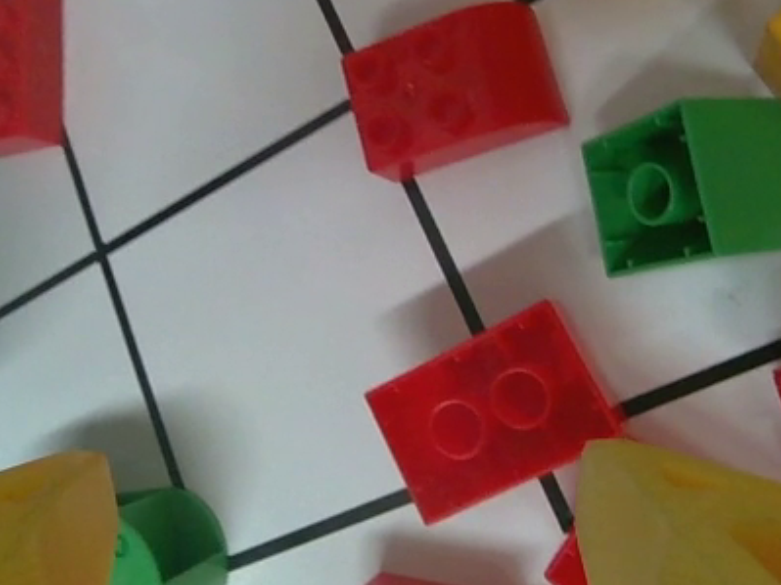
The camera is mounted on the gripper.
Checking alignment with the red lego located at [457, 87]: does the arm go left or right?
right
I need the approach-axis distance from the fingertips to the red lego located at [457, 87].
10.8 centimetres
